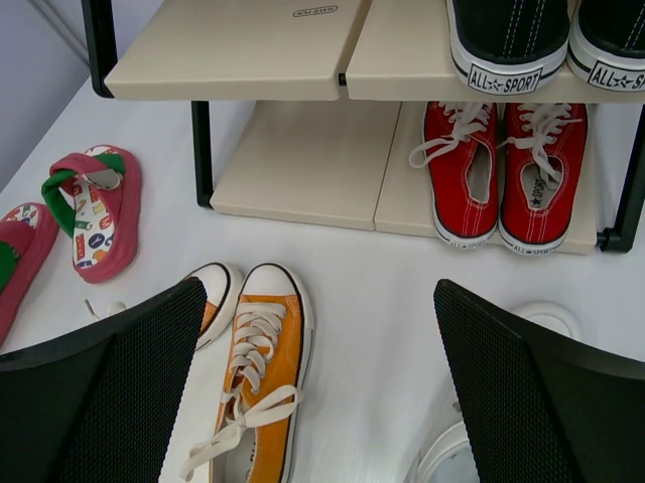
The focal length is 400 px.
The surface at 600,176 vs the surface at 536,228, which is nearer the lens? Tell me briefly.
The surface at 536,228, it seems.
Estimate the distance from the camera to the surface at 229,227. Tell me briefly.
The surface at 229,227 sits about 54.3 cm away.
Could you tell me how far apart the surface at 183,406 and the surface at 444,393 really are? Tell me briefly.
Somewhere around 28.1 cm.
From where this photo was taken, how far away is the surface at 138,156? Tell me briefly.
It's about 66.1 cm away.
